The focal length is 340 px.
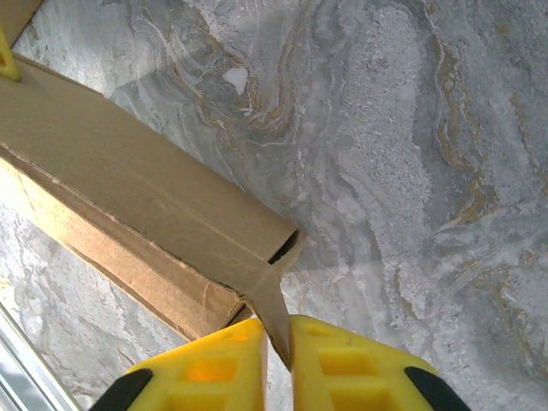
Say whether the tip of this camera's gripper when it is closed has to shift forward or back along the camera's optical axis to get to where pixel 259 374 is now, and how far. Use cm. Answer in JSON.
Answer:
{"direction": "back", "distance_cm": 2.6}

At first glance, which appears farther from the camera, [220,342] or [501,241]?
[501,241]

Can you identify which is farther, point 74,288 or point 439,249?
point 74,288

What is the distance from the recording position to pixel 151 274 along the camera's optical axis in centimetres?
11.4

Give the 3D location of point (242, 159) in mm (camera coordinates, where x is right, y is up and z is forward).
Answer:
(-25, 36, 261)

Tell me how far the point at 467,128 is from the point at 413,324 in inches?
5.75

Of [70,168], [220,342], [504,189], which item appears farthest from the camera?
[504,189]

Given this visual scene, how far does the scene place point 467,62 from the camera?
232mm

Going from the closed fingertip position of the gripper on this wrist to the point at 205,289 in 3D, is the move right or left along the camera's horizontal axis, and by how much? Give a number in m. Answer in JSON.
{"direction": "left", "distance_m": 0.024}

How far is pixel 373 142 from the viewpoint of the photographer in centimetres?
24.4

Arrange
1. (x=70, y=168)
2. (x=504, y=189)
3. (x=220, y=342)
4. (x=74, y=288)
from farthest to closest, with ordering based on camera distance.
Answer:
(x=74, y=288)
(x=504, y=189)
(x=70, y=168)
(x=220, y=342)

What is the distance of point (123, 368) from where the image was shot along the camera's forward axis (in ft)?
0.926

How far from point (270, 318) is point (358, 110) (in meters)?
0.197

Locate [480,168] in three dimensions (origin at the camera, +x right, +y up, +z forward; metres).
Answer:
(0.144, 0.026, 0.233)

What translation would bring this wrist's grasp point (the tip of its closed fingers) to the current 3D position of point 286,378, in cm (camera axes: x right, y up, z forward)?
(0.8, -9.9, 16.6)

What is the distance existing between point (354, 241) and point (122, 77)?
0.231 m

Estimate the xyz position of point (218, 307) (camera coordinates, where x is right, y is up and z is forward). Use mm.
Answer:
(-18, -33, 109)

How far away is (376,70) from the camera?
243mm

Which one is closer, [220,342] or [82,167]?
[220,342]

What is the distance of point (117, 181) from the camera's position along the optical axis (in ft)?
0.424

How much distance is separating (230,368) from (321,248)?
186 millimetres

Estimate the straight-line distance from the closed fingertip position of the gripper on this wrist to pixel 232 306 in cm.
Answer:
2.1

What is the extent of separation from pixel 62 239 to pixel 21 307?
0.239m

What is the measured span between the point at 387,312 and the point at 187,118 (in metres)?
0.214

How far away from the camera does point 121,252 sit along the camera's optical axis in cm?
11.6

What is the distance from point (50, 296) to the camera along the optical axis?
292mm

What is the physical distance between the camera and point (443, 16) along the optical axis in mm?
234
